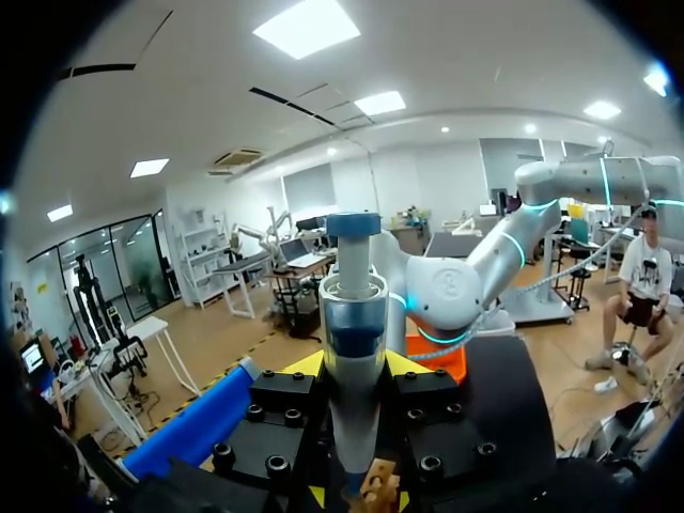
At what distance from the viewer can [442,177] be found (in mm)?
4492

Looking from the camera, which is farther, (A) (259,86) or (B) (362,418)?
(A) (259,86)

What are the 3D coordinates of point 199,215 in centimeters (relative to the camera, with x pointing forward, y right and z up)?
(383.1, -315.2, 106.8)

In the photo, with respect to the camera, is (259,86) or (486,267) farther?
(259,86)

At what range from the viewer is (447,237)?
2.335 metres

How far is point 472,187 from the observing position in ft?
14.130

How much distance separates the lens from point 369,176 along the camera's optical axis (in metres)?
5.134

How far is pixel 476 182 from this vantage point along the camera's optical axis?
4.247 m

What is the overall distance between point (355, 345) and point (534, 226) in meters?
0.492

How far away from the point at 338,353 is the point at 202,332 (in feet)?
11.375

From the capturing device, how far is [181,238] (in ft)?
11.918

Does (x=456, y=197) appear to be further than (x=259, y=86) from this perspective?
Yes

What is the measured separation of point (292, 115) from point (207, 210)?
3114 mm

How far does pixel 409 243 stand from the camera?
3.855 metres

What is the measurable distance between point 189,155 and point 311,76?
235.2 cm

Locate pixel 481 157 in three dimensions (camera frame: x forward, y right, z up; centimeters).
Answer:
(402.5, 287.2, 243.3)

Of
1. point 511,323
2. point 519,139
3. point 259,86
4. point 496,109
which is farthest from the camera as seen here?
point 519,139

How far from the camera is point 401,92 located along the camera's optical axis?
2178 mm

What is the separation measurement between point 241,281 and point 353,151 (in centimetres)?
370.1

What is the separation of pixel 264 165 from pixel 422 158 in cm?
344.5

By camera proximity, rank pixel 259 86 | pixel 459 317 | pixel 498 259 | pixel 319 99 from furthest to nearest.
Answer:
pixel 319 99 → pixel 259 86 → pixel 498 259 → pixel 459 317

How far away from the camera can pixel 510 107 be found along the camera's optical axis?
222.2 cm

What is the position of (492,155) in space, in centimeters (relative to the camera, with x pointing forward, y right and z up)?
(394.1, 314.5, 250.9)
